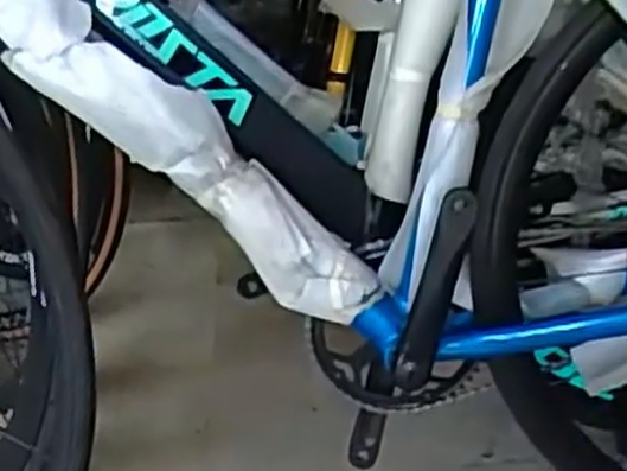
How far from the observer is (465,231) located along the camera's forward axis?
2.828ft

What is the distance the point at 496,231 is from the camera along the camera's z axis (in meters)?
1.020

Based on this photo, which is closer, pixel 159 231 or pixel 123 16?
pixel 123 16

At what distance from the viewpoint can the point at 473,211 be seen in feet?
2.782

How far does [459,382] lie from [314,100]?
0.436 meters

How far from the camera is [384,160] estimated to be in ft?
3.483

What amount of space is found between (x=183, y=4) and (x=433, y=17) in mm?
335

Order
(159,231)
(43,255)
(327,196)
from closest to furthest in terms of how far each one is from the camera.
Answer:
(43,255), (327,196), (159,231)

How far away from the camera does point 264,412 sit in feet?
4.585

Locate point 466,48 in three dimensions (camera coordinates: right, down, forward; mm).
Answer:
(141, -176, 899)

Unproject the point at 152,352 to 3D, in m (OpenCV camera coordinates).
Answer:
(-0.284, 0.207, 1.625)

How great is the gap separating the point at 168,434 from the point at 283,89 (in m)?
0.524

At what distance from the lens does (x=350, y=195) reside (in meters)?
1.131

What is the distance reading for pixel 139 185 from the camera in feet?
6.901

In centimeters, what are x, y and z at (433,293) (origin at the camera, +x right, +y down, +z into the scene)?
(10.9, 5.4, 88.5)

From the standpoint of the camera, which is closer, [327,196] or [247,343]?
[327,196]

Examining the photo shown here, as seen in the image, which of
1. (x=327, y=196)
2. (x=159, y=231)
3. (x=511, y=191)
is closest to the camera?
(x=511, y=191)

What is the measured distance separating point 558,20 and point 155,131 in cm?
40.5

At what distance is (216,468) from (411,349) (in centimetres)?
48.7

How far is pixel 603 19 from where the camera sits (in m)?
0.877

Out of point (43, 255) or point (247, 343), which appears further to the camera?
point (247, 343)

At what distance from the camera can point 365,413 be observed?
104.4cm

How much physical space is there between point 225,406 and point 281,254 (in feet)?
1.963
